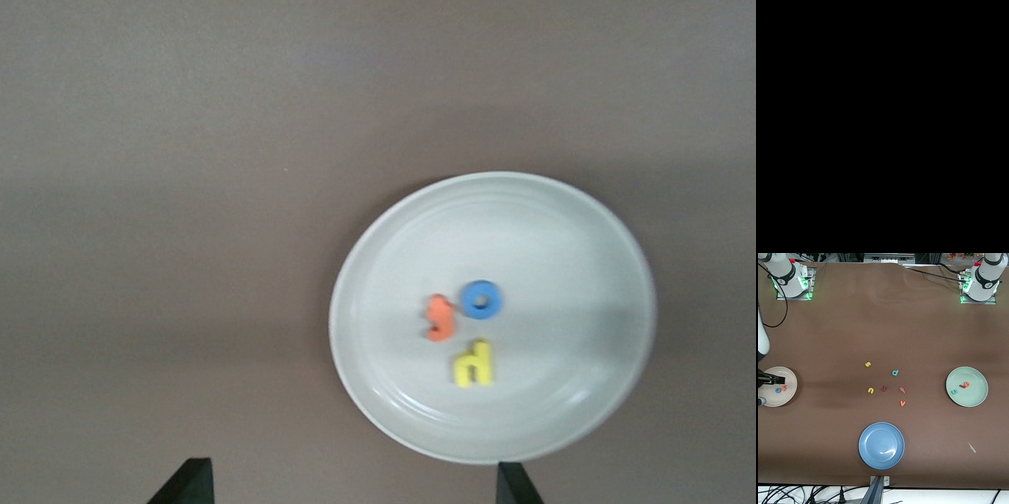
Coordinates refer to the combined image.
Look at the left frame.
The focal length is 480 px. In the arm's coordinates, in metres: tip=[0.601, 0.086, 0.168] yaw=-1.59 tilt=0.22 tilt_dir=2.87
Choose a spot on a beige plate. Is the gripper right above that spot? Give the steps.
Beige plate: pixel (588, 245)
Spot straight below the gripper: (384, 309)
Offset right in the picture ≈ 0.124 m
Offset up in the picture ≈ 0.042 m
Picture right, in the arm's axes = (cos(yaw), sin(yaw)) = (cos(-1.59), sin(-1.59)) = (-0.019, -1.000)
Picture up, in the arm's axes = (-sin(yaw), cos(yaw)) = (1.000, -0.019)
Move = offset right · picture right + offset up · picture up = 0.124 · (-0.019, -1.000) + 0.042 · (1.000, -0.019) = (0.040, -0.125) m
New position = tip + move = (0.601, 0.086) + (0.040, -0.125) = (0.641, -0.039) m
Distance to move = √(0.040² + (-0.125)²) = 0.131 m
Lined up (within 0.02 m)? 0.131 ≥ 0.02, so no
